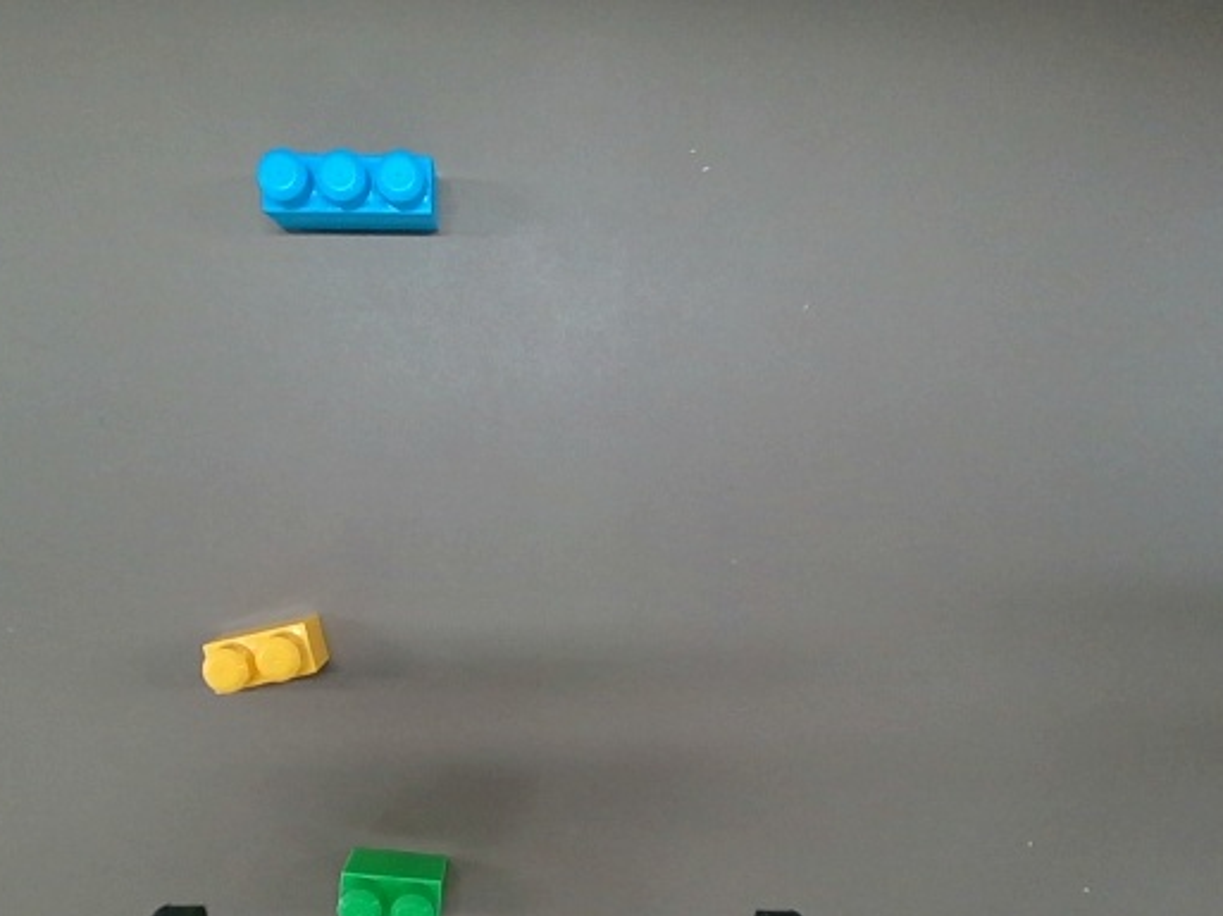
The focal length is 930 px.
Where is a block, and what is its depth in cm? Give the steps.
Position in the image: (342, 189)
Edge pixels: (260, 189), (434, 192)
Span in pixels = √((434 - 260)² + (192 - 189)²) = 174 px
Actual span ≈ 9.4 cm
Depth = focal length · actual span / span in pixels = 930 · 9.4 / 174 = 50.2 cm
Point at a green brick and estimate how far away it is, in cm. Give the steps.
Position in the image: (396, 888)
Edge pixels: (339, 886), (441, 896)
Span in pixels = √((441 - 339)² + (896 - 886)²) = 102 px
Actual span ≈ 6.3 cm
Depth = focal length · actual span / span in pixels = 930 · 6.3 / 102 = 57.4 cm
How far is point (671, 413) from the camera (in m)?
0.568
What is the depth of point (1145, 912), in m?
0.624
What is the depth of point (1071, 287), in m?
0.562
